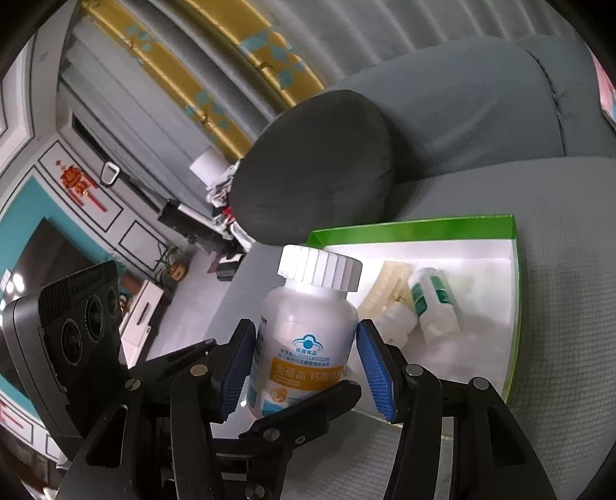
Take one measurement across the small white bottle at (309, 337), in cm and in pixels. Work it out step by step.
Actual span ≈ 4.4 cm
Opposite edges: (258, 327), (351, 345)
Span in pixels = √((351 - 258)² + (345 - 327)²) = 95 px
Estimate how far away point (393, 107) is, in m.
0.34
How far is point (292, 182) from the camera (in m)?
0.40
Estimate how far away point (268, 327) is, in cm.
10.2
